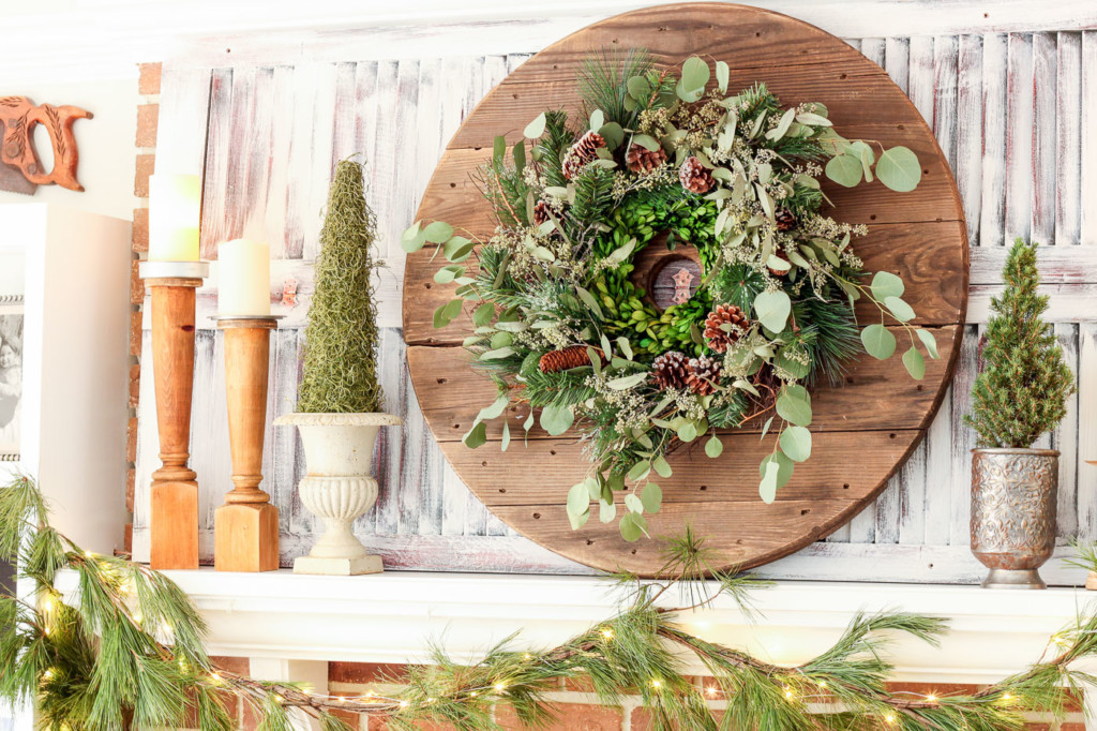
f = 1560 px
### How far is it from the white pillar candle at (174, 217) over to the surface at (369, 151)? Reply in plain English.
Around 0.33 m, point to point.

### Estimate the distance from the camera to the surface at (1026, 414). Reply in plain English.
Roughly 2.20 m.

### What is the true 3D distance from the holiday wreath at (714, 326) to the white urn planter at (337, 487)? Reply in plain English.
Roughly 0.63 m.

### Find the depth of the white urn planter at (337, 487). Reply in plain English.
Depth: 2.37 m.

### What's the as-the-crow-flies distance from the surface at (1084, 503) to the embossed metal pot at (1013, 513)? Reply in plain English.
I'd say 0.19 m.

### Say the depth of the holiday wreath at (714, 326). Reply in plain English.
I'd say 2.21 m.

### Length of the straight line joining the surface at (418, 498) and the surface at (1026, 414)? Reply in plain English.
Somewhere around 0.95 m.

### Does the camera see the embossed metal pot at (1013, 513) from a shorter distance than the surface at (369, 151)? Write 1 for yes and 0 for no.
1

